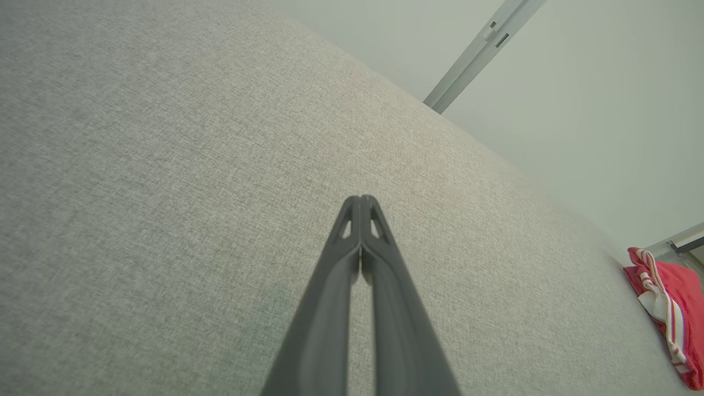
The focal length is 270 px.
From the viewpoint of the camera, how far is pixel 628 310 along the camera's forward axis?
1.112 feet

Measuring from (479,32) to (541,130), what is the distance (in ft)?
1.091

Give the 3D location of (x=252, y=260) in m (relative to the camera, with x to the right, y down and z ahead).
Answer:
(-0.055, 0.040, 0.144)

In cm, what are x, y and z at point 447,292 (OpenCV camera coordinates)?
(6.8, 7.7, 19.4)

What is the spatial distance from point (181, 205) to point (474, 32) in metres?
0.698

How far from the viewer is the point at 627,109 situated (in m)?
0.651

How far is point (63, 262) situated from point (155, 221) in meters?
0.038

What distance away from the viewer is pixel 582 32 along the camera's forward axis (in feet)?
1.867

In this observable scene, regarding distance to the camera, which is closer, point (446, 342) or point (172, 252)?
point (172, 252)

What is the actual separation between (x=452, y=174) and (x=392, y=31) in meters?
0.489

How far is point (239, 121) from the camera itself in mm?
193

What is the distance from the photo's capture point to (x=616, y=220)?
88.0cm

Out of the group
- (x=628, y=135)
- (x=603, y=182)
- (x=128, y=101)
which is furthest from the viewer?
(x=603, y=182)

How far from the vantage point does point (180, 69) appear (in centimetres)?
19.6

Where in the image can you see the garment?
[673, 315]

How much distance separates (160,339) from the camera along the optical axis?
0.110 metres

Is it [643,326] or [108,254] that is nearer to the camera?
[108,254]

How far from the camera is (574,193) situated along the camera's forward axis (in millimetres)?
847
